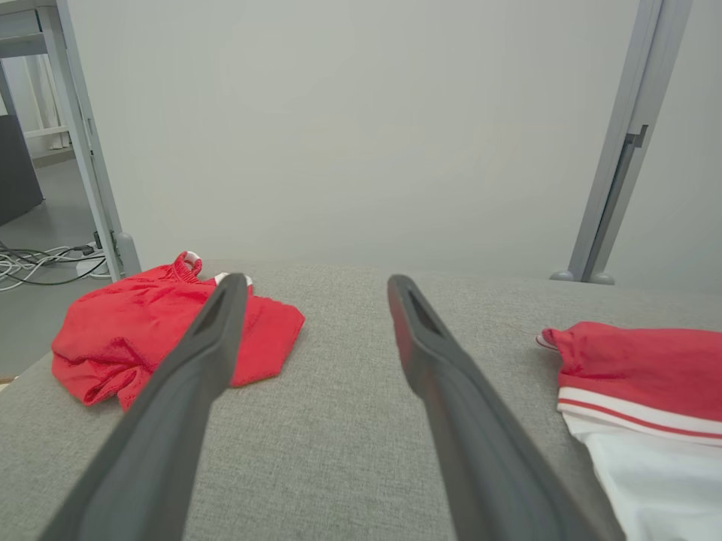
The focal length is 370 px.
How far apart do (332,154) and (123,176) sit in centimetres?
48.8

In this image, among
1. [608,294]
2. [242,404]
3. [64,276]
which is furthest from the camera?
[64,276]

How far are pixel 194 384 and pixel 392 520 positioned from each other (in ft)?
0.558

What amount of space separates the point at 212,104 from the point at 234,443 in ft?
2.118

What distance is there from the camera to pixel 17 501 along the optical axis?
188 mm

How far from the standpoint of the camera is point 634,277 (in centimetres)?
70.7

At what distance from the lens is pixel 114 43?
0.639m

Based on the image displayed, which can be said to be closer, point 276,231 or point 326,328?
point 326,328

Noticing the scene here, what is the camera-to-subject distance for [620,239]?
2.232ft

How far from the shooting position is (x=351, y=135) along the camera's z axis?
660 millimetres

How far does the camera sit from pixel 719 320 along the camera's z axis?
0.351 m

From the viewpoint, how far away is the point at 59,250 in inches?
50.73

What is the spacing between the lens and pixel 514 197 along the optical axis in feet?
2.194

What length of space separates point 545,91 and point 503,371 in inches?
19.70

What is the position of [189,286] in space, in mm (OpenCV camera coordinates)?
(-161, 16, 336)

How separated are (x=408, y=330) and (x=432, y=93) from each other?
2.019ft

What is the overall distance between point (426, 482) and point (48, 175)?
3.104m

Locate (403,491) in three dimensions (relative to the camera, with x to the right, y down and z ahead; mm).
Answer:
(23, 120, 204)

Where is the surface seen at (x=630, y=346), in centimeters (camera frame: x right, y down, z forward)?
(16.9, 4.8, 24.4)

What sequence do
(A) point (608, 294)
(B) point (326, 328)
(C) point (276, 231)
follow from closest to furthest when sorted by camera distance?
(B) point (326, 328) → (A) point (608, 294) → (C) point (276, 231)

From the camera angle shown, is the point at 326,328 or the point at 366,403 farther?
the point at 326,328

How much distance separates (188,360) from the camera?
7.0 cm

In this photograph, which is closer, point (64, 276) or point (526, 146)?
point (526, 146)
